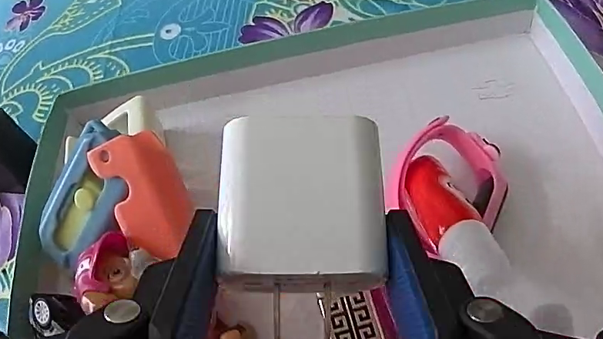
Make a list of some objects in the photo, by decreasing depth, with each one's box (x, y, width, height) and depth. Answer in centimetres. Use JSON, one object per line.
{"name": "blue plastic toy", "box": [39, 119, 89, 152], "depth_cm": 19.4}
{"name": "pink plastic band", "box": [385, 116, 123, 113], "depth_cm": 19.2}
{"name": "orange plastic toy", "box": [87, 131, 108, 129], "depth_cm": 18.2}
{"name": "small doll figurine", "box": [73, 231, 64, 83], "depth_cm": 17.1}
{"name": "red and white tube", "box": [404, 155, 107, 146], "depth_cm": 15.4}

